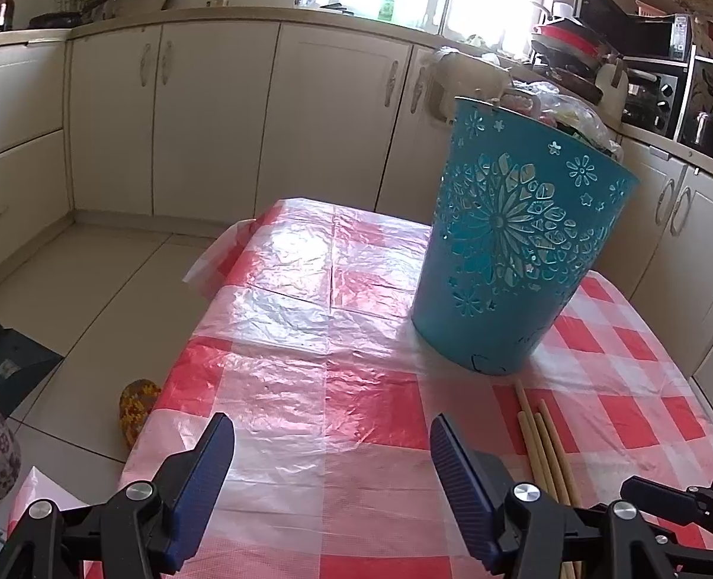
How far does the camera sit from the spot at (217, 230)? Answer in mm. Looks like 1164 millimetres.
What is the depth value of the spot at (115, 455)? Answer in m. 0.496 metres or so.
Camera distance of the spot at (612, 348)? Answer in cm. Roughly 31.1 centimetres from the viewpoint.
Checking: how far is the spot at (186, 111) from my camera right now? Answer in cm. The spot at (186, 111) sits about 93.2 centimetres away.
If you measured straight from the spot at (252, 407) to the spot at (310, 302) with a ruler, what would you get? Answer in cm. That's roughly 10.3 centimetres.
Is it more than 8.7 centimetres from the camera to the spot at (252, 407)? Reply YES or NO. YES
